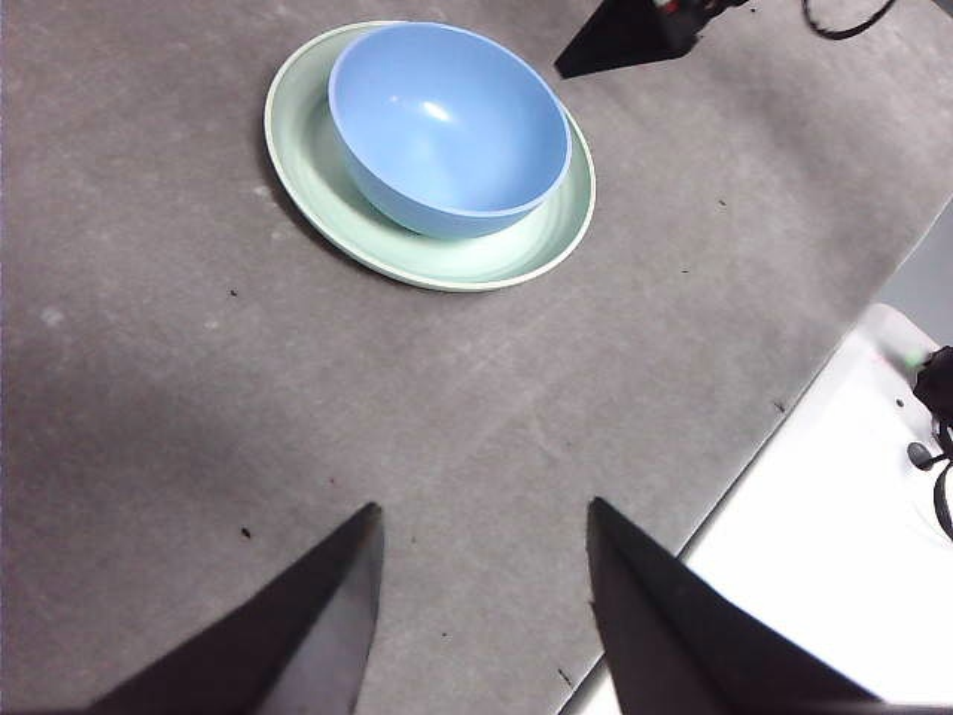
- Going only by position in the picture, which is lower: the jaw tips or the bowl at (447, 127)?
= the jaw tips
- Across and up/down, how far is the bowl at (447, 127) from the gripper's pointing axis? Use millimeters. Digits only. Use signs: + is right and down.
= (-27, -58)
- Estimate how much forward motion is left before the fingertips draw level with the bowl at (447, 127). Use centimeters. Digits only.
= 35.4
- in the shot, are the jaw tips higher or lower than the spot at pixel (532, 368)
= lower
